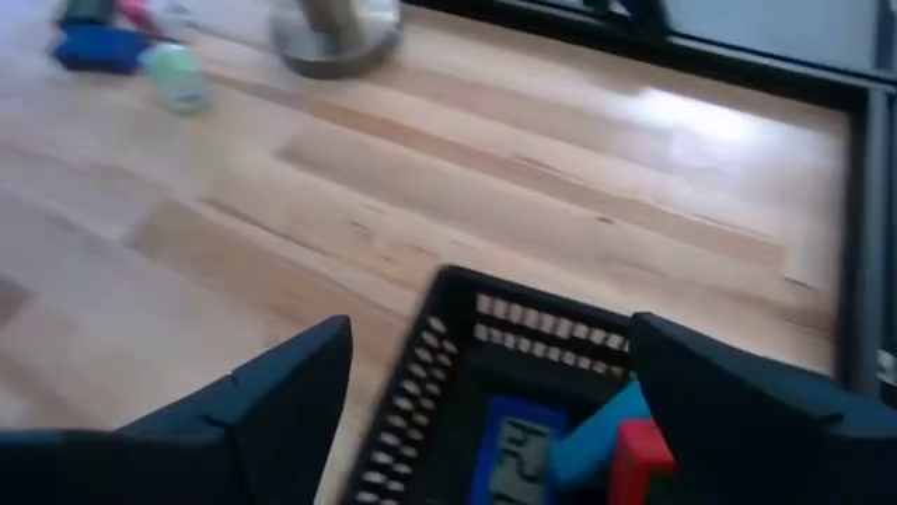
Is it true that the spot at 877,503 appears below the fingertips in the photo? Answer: Yes.
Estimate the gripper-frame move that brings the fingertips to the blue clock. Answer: That's 1 centimeter to the right, 9 centimeters down and 4 centimeters forward.
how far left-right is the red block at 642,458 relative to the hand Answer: About 5 centimeters to the right.
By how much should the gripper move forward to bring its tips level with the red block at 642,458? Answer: It's 1 centimeter.
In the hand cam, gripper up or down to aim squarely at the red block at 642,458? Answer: Direction: down.
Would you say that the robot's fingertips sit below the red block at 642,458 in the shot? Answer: No.
